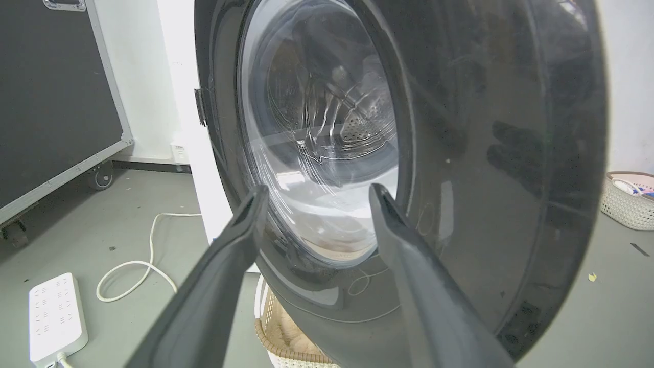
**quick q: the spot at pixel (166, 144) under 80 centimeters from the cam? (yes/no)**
No

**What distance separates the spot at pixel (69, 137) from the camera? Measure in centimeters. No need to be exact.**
83 centimeters

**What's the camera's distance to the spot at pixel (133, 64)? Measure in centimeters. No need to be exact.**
96 centimeters

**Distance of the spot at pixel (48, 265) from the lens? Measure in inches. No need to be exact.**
27 inches

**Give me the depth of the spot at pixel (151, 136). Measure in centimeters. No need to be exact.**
112 centimeters

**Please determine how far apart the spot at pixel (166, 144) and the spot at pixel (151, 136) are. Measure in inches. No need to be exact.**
3 inches

